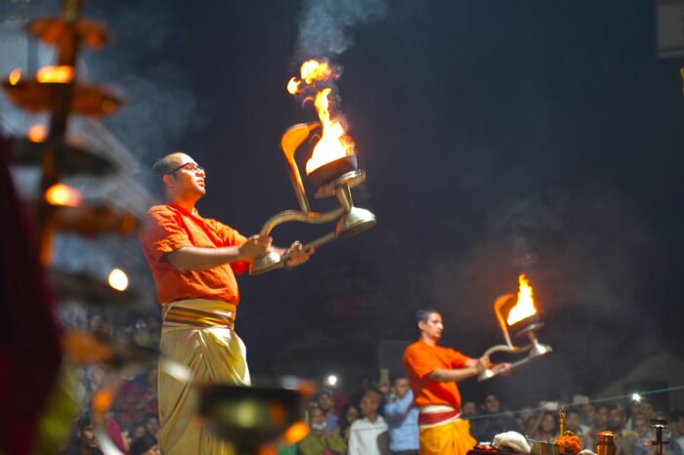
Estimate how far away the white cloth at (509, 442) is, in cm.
508.6
